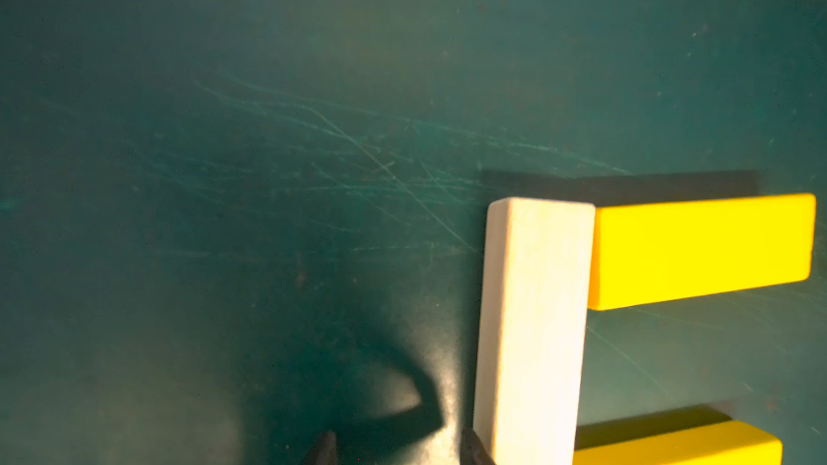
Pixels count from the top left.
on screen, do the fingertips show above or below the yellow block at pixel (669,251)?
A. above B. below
B.
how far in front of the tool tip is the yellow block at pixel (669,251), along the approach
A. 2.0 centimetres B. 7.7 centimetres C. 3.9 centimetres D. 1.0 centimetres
A.
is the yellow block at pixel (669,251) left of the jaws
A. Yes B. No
B.
